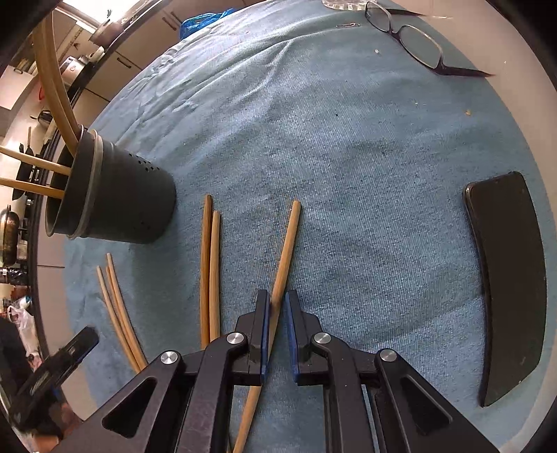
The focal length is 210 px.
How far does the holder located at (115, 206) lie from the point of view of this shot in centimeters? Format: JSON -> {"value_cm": 11.4}
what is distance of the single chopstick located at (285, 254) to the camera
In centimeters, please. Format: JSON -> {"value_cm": 12.7}
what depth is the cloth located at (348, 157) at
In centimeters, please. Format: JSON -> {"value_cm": 12.4}
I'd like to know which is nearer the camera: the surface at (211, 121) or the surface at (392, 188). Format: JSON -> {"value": "surface at (392, 188)"}
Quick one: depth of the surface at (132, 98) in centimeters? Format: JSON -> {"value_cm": 25.1}
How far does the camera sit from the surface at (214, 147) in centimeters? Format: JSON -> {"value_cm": 16.1}
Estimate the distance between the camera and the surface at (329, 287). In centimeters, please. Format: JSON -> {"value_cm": 12.0}
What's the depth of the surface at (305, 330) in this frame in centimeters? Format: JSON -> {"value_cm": 8.5}
